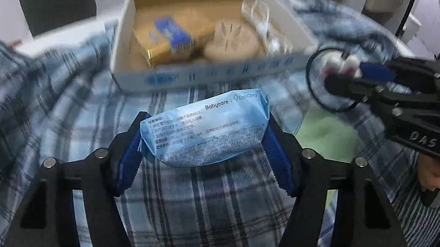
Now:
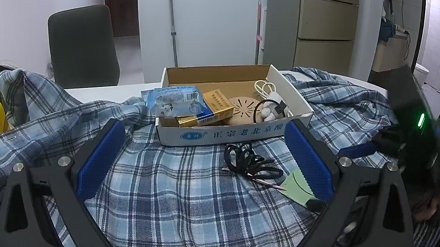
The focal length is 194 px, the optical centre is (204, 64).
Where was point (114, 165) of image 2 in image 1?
[71, 131]
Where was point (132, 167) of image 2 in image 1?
[90, 130]
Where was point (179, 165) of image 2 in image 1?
hidden
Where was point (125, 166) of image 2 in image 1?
[83, 130]
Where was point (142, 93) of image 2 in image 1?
[106, 26]
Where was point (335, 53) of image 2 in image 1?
out of view
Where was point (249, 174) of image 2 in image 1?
hidden
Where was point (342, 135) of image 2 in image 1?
hidden
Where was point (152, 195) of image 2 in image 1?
hidden
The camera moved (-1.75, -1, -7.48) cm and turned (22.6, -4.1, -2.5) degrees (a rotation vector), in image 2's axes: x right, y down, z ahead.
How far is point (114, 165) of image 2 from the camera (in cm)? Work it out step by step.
Same point in image 1: (71, 131)
Lens distortion: too large to triangulate
Depth by eye ≈ 20.5 cm
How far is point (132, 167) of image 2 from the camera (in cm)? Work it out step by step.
Same point in image 1: (90, 130)
Lens distortion: too large to triangulate
Depth by eye ≈ 21.1 cm
